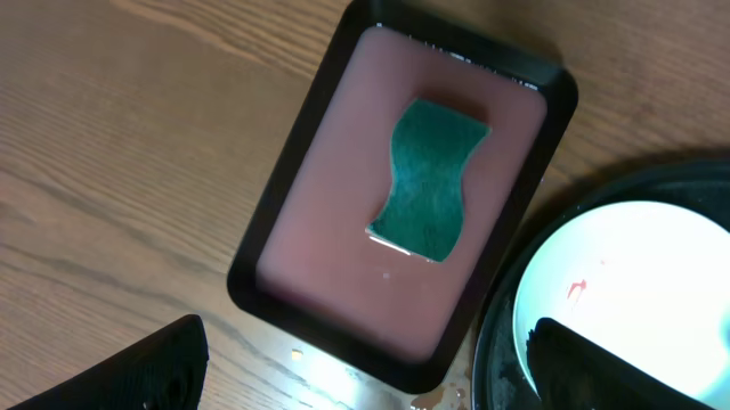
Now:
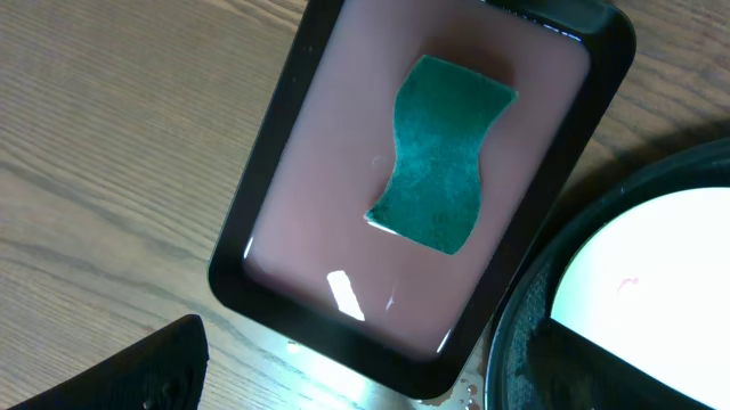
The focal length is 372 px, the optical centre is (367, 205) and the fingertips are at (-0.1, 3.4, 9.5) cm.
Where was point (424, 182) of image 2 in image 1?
[416, 201]
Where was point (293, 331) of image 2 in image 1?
[300, 334]
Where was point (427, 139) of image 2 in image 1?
[418, 165]
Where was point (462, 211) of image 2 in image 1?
[448, 225]
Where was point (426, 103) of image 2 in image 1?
[417, 136]
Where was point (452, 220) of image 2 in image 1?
[440, 232]
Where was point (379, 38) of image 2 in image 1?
[379, 84]
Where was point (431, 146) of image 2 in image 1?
[422, 171]
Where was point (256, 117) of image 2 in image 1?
[274, 148]
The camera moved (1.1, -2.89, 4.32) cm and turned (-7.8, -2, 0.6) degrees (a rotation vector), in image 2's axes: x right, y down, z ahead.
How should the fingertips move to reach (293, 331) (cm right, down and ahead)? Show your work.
Same point in image 1: (300, 334)
Lens distortion: small
Corrected for the turn = (300, 334) rotated by (7.8, 2, -0.6) degrees = (317, 280)
Disparity in y = 280 - 331 = -51 px
Pixels from centre = 280 - 205 = 75 px
Depth = (focal length * move down - pixels from centre * move ahead) / disparity = (372 * (-2.89) - 75 * 4.32) / (-51) = (-1075.08 - 324) / (-51) = -1399.08 / (-51) = 27.4 cm
Right of the camera = (x - centre x) * depth / focal length = (293 - 367) * 27.4 / 372 = -5.5 cm
Down from the camera = (y - centre y) * depth / focal length = (331 - 205) * 27.4 / 372 = 9.3 cm
Offset = (right, down, depth) - fingertips = (-5.5, 9.3, 27.4) - (-0.1, 3.4, 9.5) = (-5.4, 5.9, 17.9) cm
Between the fingers? no
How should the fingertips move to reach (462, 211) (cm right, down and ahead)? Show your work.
Same point in image 1: (448, 225)
Lens distortion: small
Corrected for the turn = (448, 225) rotated by (7.8, 2, -0.6) degrees = (462, 173)
Disparity in y = 173 - 211 = -38 px
Pixels from centre = 173 - 205 = -32 px
Depth = (focal length * move down - pixels from centre * move ahead) / disparity = (372 * (-2.89) - (-32) * 4.32) / (-38) = (-1075.08 - (-138.24)) / (-38) = -936.84 / (-38) = 24.7 cm
Right of the camera = (x - centre x) * depth / focal length = (462 - 367) * 24.7 / 372 = 6.3 cm
Down from the camera = (y - centre y) * depth / focal length = (211 - 205) * 24.7 / 372 = 0.4 cm
Offset = (right, down, depth) - fingertips = (6.3, 0.4, 24.7) - (-0.1, 3.4, 9.5) = (6.4, -3.0, 15.2) cm
Between the fingers? no
